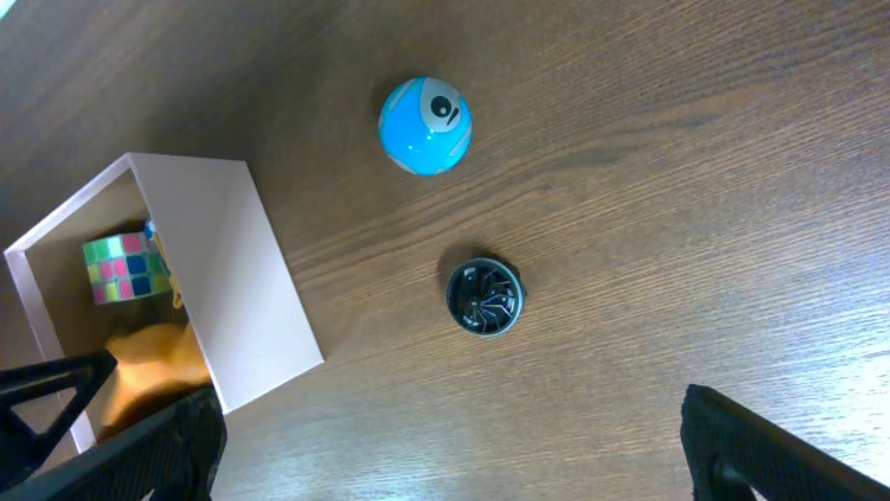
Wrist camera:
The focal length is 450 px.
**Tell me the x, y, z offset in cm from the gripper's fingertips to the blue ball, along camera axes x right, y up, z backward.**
(-0.9, 10.8, -17.2)

